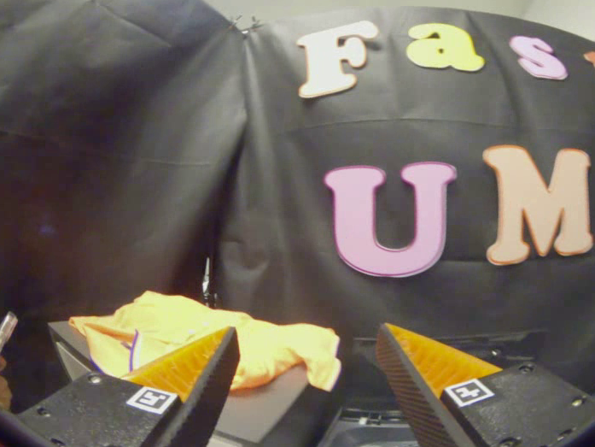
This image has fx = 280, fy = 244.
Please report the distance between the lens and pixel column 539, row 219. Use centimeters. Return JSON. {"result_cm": 47.7}
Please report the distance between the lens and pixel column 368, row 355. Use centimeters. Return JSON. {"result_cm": 40.7}
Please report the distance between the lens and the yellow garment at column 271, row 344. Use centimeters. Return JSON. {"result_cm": 31.9}
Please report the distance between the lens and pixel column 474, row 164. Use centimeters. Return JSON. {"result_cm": 55.7}
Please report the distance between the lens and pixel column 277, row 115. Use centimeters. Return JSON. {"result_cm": 80.3}
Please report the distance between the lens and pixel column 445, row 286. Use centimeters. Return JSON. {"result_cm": 56.8}
